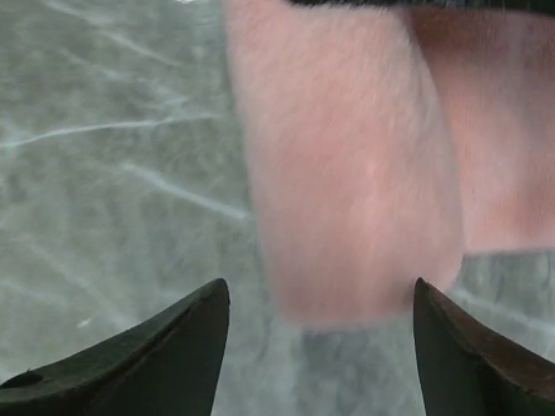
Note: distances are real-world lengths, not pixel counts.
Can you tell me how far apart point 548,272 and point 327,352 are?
0.373 ft

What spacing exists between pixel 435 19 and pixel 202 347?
0.483 feet

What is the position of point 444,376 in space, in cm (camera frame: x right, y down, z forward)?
(3.4, 3.5, 9.7)

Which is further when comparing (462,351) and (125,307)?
(125,307)

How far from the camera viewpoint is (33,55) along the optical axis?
217 mm

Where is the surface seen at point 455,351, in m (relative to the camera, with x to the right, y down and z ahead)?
(0.033, 0.027, 0.088)

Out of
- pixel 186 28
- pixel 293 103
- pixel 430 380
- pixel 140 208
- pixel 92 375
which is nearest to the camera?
pixel 92 375

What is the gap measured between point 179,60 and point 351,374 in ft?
0.55

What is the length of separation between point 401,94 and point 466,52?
55mm

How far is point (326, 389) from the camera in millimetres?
248

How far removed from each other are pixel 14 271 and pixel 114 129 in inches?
3.41

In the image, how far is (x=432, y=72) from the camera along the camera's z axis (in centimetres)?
19.3

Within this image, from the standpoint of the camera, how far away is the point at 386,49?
0.496 ft

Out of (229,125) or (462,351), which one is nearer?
(462,351)

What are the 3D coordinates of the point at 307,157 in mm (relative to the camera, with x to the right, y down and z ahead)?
(10, -16, 158)

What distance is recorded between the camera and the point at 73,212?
23.4 centimetres

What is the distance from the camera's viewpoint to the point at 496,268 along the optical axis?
22.1 centimetres

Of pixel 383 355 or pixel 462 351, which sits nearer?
pixel 462 351

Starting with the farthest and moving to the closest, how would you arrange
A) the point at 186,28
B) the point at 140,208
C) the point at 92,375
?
the point at 140,208 > the point at 186,28 > the point at 92,375

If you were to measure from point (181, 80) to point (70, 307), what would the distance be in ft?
0.40

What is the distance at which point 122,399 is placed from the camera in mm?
79

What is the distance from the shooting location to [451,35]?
0.19m

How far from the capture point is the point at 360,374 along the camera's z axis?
244mm
